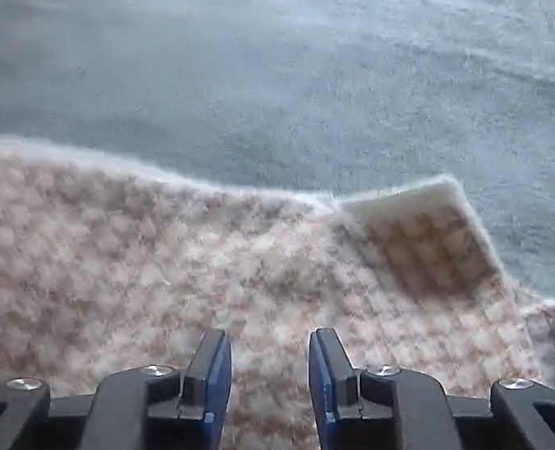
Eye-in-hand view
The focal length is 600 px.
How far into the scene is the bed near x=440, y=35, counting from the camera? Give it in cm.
It's 52.6 centimeters away.

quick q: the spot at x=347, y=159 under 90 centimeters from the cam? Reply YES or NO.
YES

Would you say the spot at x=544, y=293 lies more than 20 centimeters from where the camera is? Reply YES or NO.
YES

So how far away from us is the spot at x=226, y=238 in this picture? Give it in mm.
Close to 248 millimeters.

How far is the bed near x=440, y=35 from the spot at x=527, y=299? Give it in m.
approx 0.334 meters

